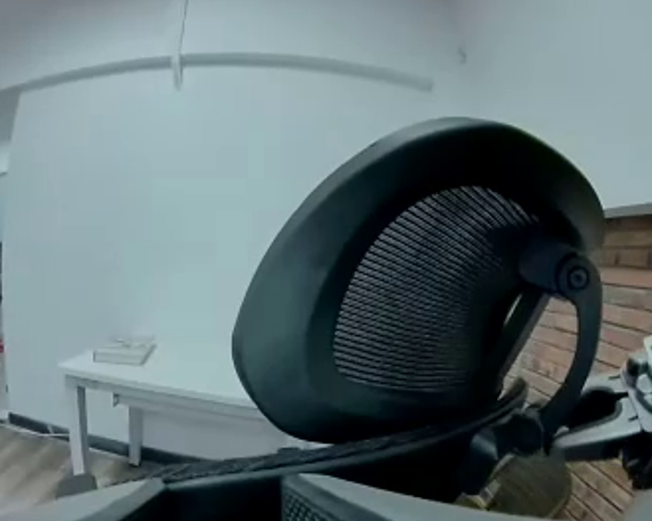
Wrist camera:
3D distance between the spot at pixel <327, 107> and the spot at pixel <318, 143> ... 0.19 meters.
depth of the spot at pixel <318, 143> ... 1.44 meters.
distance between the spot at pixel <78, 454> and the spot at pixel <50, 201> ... 1.31 meters.
